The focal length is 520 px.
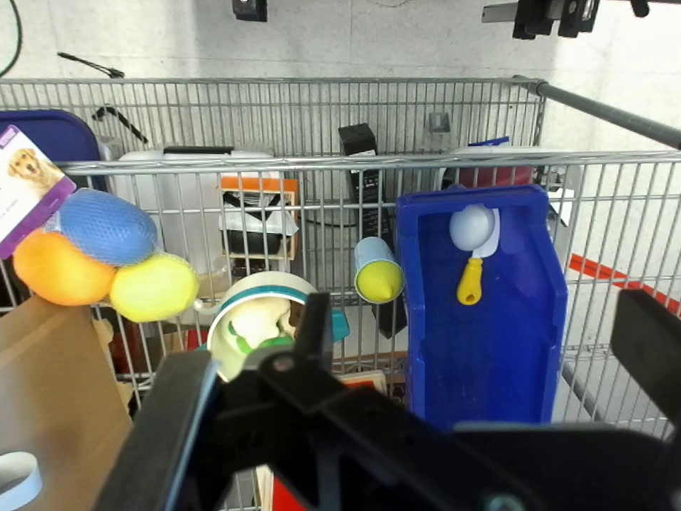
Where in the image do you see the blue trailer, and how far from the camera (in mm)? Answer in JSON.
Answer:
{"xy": [480, 361], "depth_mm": 607}

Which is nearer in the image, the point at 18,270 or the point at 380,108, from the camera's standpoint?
the point at 18,270

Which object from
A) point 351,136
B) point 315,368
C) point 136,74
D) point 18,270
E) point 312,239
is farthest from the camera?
point 312,239

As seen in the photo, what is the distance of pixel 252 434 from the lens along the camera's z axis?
11.5 centimetres

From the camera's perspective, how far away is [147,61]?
1.126 m

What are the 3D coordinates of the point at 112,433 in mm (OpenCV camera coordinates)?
(-256, 201, 609)

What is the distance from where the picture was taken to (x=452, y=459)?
0.249 ft

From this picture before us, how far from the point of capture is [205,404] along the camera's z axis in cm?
10.4

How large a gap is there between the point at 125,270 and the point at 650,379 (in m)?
0.472

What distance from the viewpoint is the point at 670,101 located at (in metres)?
1.216

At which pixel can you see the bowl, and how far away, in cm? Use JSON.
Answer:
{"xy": [262, 284], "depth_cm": 52.9}

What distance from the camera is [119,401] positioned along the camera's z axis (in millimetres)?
616

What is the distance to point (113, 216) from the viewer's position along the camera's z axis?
0.477 metres

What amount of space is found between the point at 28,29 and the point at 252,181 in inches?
23.38

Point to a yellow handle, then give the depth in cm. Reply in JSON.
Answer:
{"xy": [469, 284], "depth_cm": 55.3}

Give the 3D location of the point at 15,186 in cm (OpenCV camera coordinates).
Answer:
(-29.0, -6.2, 49.2)

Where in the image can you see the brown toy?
(297,312)

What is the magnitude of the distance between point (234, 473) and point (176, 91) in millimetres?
1127

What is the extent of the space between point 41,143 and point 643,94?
4.170ft

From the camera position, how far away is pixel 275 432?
0.379ft

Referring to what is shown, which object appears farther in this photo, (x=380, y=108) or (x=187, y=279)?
(x=380, y=108)

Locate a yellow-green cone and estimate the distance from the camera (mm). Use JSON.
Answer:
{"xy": [380, 276], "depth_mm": 487}
